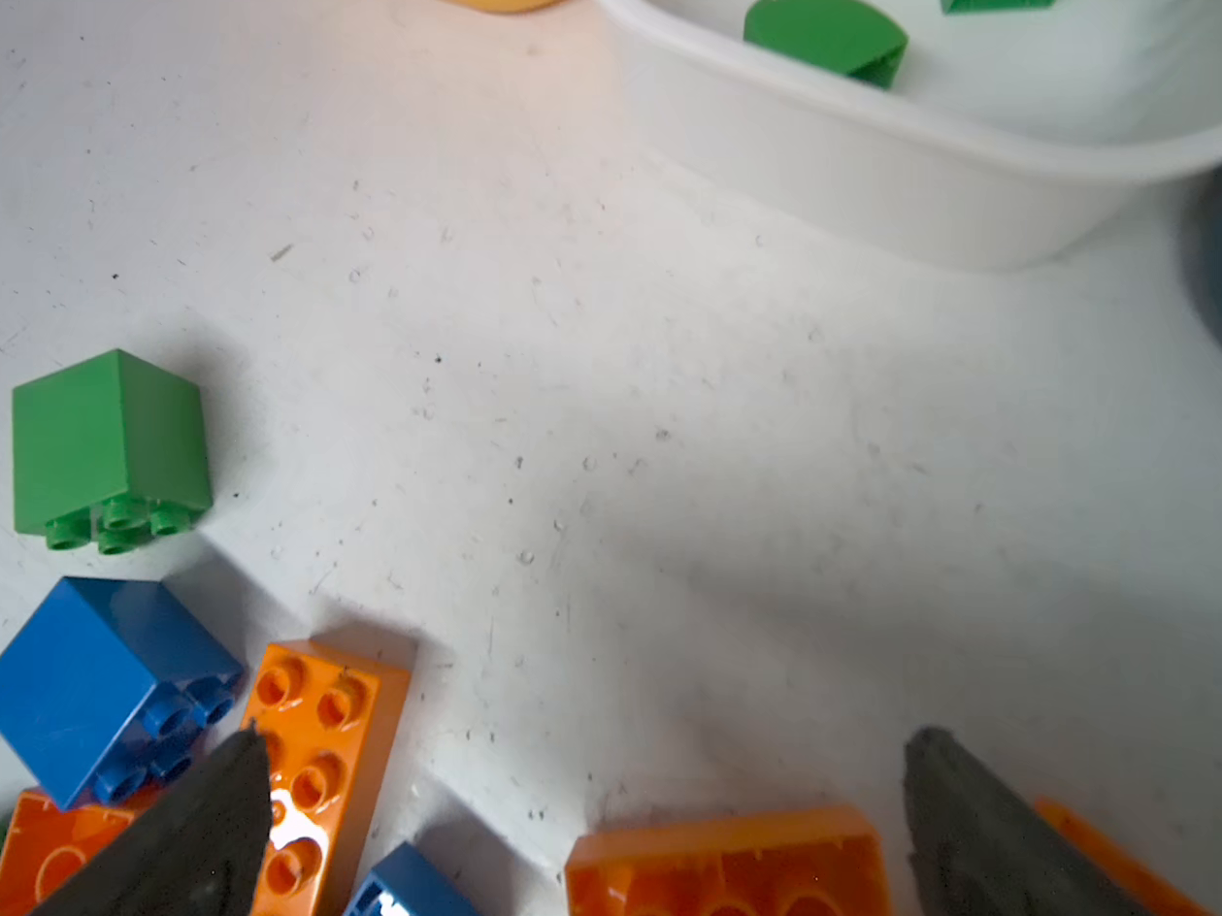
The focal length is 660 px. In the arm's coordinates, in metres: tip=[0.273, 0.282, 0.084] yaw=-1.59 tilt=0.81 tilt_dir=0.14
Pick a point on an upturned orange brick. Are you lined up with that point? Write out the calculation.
Upturned orange brick: pixel (730, 904)
Going straight down, the gripper lands at: (631, 705)
Error right in the image ≈ 0.021 m
Error up in the image ≈ -0.033 m
Image right, in the arm's axes = (cos(yaw), sin(yaw)) = (cos(-1.59), sin(-1.59)) = (-0.019, -1.000)
Image up, in the arm's axes = (-sin(yaw), cos(yaw)) = (1.000, -0.019)
Move = error right × image right + error up × image up = 0.021 × (-0.019, -1.000) + (-0.033) × (1.000, -0.019) = (-0.033, -0.020) m
Goal = tip + move = (0.273, 0.282) + (-0.033, -0.020) = (0.240, 0.262) m
Length of the move = √((-0.033)² + (-0.020)²) = 0.039 m
Lined up (within 0.02 m)? 0.039 ≥ 0.02, so no
